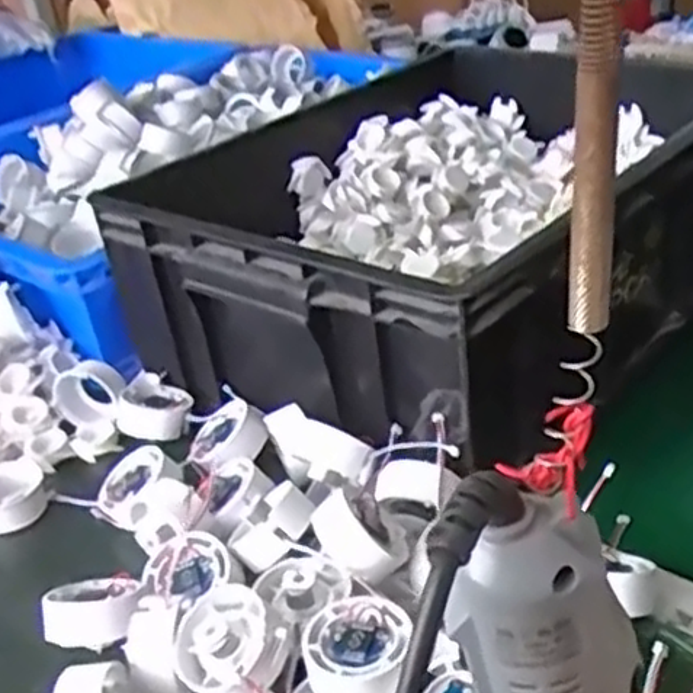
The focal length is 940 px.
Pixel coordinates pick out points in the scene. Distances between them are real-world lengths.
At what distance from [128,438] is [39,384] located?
88 mm

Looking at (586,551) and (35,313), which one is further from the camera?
(35,313)

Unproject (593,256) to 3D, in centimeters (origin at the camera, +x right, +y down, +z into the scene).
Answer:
(4.9, -1.8, 18.5)

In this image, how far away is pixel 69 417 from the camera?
28.85 inches

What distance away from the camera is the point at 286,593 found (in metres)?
0.50

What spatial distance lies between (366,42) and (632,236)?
96.1 centimetres

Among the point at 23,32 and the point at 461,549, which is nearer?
the point at 461,549

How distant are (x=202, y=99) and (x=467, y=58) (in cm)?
30.6

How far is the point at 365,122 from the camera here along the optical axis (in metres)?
0.86

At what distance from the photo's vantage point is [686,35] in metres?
1.31

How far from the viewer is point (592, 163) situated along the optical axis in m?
0.17

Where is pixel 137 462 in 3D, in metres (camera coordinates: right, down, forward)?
(-0.141, 0.079, 0.635)

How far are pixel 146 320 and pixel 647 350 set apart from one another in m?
0.39

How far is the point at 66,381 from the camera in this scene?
0.74 m

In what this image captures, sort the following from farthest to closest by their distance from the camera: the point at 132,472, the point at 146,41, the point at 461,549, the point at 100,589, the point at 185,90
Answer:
the point at 146,41, the point at 185,90, the point at 132,472, the point at 100,589, the point at 461,549

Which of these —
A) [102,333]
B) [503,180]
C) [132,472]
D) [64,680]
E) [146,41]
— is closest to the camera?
[64,680]

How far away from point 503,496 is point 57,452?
1.854 ft

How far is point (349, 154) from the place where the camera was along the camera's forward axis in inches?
32.95

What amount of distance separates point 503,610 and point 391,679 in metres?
0.24

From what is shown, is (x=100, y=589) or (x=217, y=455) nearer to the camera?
(x=100, y=589)

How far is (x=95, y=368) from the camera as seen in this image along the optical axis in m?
0.72

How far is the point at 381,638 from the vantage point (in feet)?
1.48

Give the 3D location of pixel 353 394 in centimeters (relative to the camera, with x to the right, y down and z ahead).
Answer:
(0.5, 3.3, 63.9)
